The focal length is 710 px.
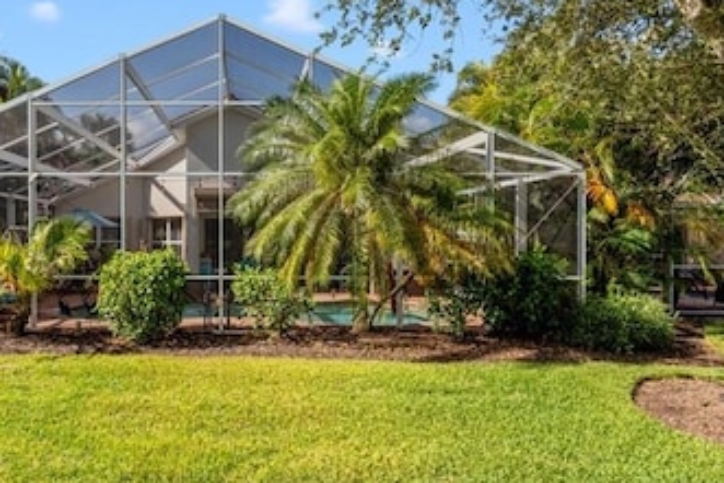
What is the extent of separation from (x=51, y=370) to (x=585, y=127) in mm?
11719

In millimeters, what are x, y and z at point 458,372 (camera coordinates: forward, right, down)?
(9697, 1214, 1736)

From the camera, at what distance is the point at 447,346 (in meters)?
11.7

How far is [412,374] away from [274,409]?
243cm

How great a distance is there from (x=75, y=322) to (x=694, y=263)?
13496 mm

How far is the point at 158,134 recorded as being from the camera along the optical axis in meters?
17.5

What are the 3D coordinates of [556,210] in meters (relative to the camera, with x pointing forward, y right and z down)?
(14.18, 3.54, -0.56)

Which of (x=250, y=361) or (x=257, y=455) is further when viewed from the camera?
(x=250, y=361)

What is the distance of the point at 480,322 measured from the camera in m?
13.8

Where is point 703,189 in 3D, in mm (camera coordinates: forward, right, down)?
(15934, 6792, -1055)

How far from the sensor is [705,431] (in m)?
7.91

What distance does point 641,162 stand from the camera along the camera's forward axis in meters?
16.7

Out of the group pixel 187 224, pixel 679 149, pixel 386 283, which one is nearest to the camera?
pixel 386 283

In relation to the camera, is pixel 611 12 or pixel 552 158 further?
pixel 552 158

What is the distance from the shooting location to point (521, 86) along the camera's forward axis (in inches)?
502

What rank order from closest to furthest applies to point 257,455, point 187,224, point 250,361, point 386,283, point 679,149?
point 257,455 < point 250,361 < point 386,283 < point 679,149 < point 187,224

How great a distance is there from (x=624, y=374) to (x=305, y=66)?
22.9 feet

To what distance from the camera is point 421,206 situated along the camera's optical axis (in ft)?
37.0

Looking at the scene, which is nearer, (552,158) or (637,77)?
(637,77)

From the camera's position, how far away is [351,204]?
1086cm

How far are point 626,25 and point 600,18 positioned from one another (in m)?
0.38

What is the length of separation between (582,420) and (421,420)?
169 centimetres

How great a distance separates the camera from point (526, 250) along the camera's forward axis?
1303 cm
